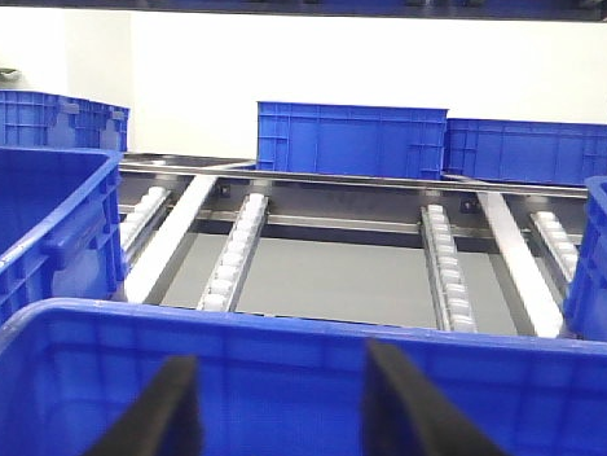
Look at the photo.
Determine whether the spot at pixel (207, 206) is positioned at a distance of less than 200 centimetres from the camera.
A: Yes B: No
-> A
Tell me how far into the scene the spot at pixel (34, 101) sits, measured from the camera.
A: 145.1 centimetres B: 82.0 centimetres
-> A
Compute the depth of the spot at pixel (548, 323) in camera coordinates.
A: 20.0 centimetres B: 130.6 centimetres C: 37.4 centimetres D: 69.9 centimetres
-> D
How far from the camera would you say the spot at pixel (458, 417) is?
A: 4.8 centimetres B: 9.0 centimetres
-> B
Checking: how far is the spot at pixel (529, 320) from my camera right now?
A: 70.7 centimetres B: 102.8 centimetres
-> A
